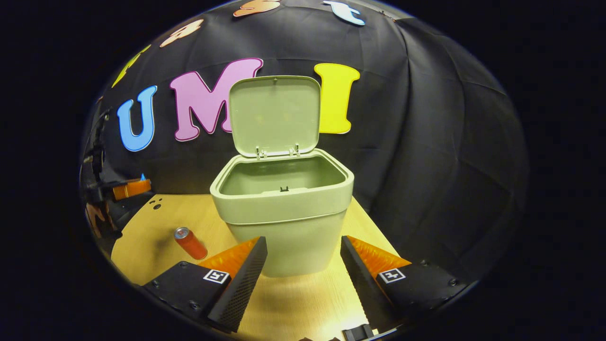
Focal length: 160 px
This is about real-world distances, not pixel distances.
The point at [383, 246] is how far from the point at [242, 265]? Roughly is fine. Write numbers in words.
forty-eight centimetres

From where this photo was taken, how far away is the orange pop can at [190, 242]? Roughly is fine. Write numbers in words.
twenty-nine centimetres

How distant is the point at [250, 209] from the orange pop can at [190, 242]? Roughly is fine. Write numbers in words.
thirty-three centimetres

